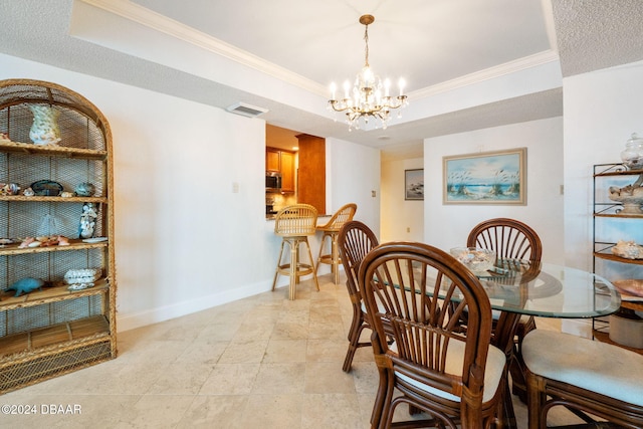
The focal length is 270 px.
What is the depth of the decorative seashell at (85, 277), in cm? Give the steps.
Endpoints: (63, 277), (102, 274)
Real span ≈ 26.4 cm
Span in the image = √((102 - 63)² + (277 - 274)²) = 39 px
Distance from the camera = focal length · real span / span in the image = 270 · 26.4 / 39 = 182.8 cm
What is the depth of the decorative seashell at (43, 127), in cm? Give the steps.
Endpoints: (44, 104), (44, 145)
Real span ≈ 26.5 cm
Span in the image = 145 - 104 = 41 px
Distance from the camera = focal length · real span / span in the image = 270 · 26.5 / 41 = 174.5 cm
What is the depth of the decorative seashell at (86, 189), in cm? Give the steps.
Endpoints: (74, 189), (96, 189)
Real span ≈ 15.2 cm
Span in the image = 96 - 74 = 22 px
Distance from the camera = focal length · real span / span in the image = 270 · 15.2 / 22 = 186.5 cm
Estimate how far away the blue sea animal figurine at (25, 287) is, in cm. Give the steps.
Endpoints: (6, 291), (41, 279)
Real span ≈ 24.0 cm
Span in the image = √((41 - 6)² + (291 - 279)²) = 37 px
Distance from the camera = focal length · real span / span in the image = 270 · 24.0 / 37 = 175.1 cm
